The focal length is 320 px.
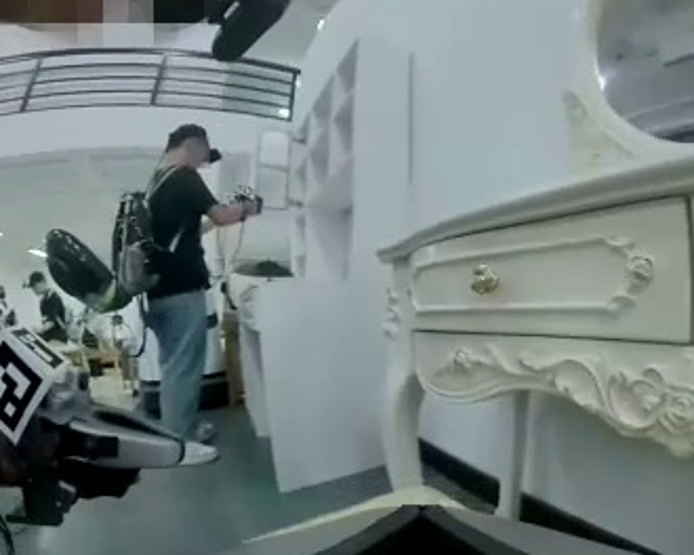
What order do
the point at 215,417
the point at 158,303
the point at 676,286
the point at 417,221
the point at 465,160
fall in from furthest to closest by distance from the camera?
the point at 215,417
the point at 158,303
the point at 417,221
the point at 465,160
the point at 676,286

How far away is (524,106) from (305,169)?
143.5cm

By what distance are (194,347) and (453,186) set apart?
132.2 cm

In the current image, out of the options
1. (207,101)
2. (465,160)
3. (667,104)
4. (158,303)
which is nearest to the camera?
(667,104)

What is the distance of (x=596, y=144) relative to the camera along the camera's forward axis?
48.1 centimetres

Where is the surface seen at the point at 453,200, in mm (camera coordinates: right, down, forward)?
(307, -239, 932)

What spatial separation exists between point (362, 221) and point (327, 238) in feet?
2.37

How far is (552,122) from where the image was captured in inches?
23.57

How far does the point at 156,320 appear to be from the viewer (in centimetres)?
149.7

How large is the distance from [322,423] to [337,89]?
1479 mm

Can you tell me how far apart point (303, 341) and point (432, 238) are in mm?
783

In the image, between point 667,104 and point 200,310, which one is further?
point 200,310

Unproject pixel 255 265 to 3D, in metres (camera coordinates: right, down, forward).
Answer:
(-0.708, -0.098, 2.566)

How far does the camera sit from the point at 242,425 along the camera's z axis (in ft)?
5.80

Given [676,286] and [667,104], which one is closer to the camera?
[676,286]

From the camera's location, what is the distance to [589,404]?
0.21 metres

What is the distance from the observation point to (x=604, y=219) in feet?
0.73

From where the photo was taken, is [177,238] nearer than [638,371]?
No

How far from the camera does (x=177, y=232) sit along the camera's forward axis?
1.52 meters

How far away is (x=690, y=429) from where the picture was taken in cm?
12.9

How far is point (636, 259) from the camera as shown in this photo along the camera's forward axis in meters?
0.19

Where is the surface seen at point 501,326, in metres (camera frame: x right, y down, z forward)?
(0.165, 0.050, 0.314)

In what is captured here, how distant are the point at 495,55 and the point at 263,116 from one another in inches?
130.04
